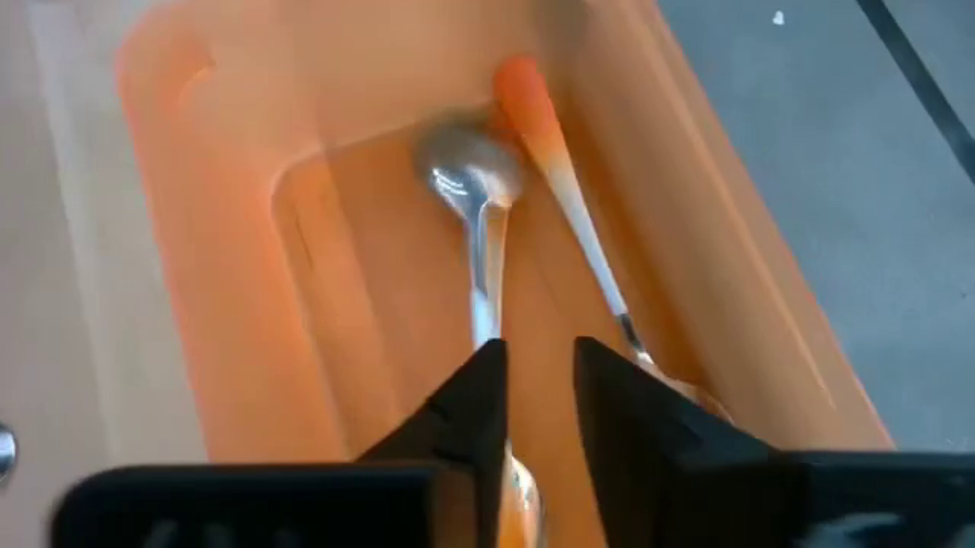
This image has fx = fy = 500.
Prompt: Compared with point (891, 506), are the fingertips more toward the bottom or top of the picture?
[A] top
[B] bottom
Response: A

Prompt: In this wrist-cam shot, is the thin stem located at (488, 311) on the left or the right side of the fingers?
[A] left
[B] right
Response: A

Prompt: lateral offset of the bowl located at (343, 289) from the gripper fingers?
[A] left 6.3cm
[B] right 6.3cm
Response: A

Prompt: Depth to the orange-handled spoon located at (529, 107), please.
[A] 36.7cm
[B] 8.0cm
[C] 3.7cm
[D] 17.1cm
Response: D

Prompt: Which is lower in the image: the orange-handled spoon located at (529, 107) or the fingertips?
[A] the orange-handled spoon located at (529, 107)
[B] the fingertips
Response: B

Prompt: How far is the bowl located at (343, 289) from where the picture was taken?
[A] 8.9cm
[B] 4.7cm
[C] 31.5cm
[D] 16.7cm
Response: D

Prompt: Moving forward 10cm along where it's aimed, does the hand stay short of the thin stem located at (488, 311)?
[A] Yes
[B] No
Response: B

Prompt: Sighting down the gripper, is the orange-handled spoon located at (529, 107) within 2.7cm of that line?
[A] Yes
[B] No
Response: B

